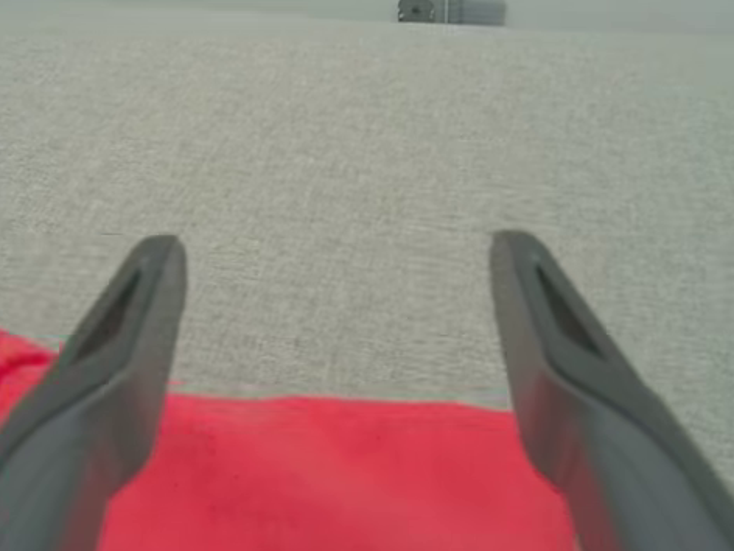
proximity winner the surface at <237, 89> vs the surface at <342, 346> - the surface at <342, 346>
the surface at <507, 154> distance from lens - 32.9 centimeters
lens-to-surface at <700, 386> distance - 25.9 centimeters
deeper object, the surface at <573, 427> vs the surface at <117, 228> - the surface at <117, 228>
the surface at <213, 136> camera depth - 34.5 centimeters
